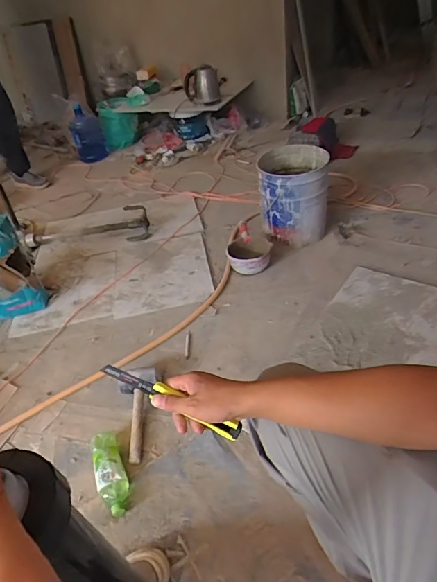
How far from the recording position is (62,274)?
1754mm

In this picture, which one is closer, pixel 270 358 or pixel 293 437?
pixel 293 437

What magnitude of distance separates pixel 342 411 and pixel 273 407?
0.084 metres

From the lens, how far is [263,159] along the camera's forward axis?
1.664m

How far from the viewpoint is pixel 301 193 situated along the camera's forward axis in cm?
154.4

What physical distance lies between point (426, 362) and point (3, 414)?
49.46 inches

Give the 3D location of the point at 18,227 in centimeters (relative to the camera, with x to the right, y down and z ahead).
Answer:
(-92.5, -29.3, 188.0)

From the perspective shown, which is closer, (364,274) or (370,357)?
(370,357)

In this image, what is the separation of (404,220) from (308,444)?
4.902 ft

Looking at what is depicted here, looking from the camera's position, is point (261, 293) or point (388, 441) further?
point (261, 293)

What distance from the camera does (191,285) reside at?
1.564m

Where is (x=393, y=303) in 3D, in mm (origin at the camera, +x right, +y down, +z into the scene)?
(583, 43, 1355)

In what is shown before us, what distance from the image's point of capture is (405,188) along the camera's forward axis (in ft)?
6.459

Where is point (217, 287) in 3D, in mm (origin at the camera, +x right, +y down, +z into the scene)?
(-4, -12, 1538)

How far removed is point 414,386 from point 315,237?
1284 mm

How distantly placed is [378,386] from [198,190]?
1.911 metres

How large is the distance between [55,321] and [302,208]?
3.402 ft

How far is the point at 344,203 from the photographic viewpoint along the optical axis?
194.3 centimetres

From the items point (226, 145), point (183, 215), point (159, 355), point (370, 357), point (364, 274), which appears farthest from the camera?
point (226, 145)

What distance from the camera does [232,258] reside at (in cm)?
155.8

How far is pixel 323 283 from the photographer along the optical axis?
1.505 metres

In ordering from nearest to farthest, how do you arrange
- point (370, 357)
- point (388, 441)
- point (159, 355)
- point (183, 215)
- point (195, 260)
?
point (388, 441) < point (370, 357) < point (159, 355) < point (195, 260) < point (183, 215)

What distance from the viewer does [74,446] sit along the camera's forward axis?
1127mm
